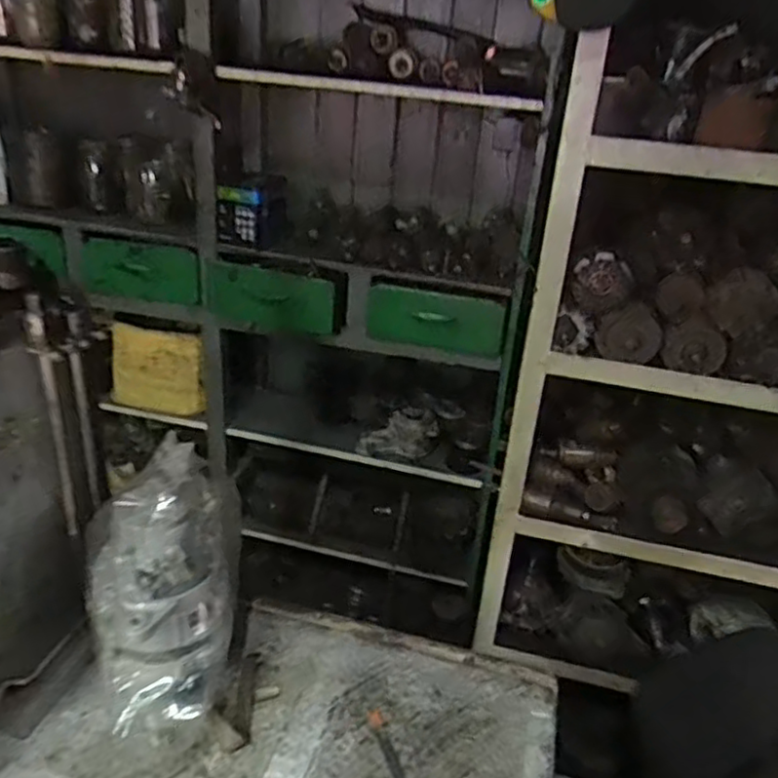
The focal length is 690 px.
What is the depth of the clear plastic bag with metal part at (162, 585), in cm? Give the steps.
Edge pixels: (166, 433), (166, 727)
Actual size ≈ 28.8 cm
Size in the image = 727 - 433 = 294 px
Distance = focal length * actual size / size in the image = 690 * 28.8 / 294 = 67.6 cm
